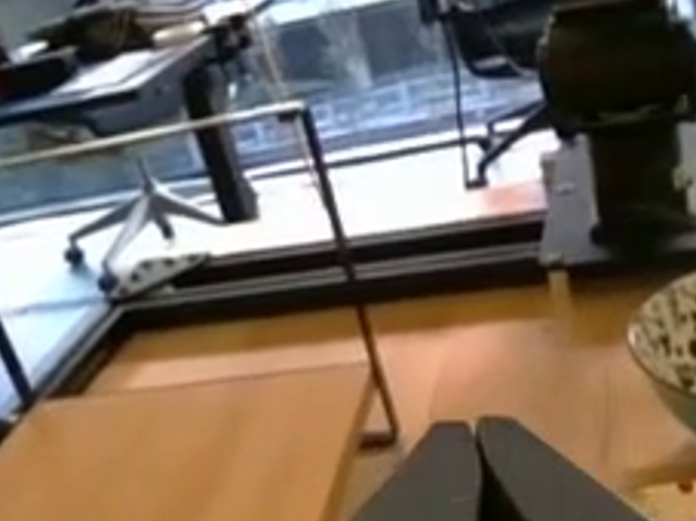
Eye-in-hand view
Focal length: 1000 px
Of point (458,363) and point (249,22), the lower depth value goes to point (458,363).
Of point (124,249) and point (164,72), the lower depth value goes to point (164,72).
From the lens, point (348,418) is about 45.8 centimeters away.
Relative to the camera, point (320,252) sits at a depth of 69.7 centimeters.
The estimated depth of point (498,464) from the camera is 9.0 centimeters.
